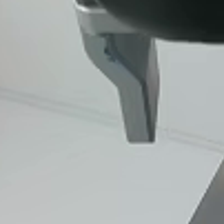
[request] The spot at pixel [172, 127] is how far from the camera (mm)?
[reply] 1684 millimeters
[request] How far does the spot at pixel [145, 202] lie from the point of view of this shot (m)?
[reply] 1.505 meters
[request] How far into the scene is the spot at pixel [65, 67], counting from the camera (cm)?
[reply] 171.8 centimeters
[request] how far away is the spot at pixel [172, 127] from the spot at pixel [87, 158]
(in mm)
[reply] 221 millimeters
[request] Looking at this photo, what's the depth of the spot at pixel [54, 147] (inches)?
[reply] 66.0 inches
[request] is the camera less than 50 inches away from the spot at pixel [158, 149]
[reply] No
